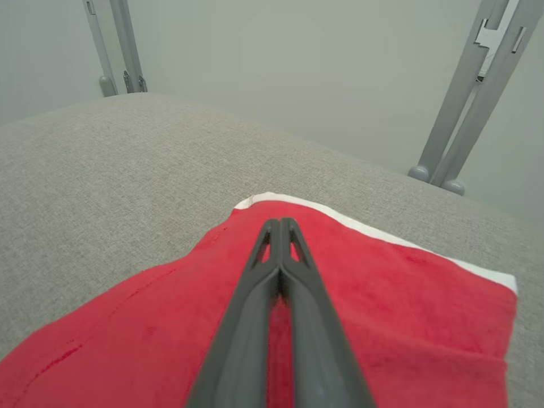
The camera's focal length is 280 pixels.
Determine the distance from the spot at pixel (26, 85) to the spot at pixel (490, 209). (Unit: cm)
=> Roughly 111.0 centimeters
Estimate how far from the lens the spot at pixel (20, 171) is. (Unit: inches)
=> Roughly 10.6 inches
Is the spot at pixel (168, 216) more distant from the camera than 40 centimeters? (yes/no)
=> No
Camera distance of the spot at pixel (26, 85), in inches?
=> Roughly 30.4 inches
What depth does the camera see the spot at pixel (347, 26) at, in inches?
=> Roughly 21.1 inches
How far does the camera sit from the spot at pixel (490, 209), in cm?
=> Roughly 27.0 centimeters
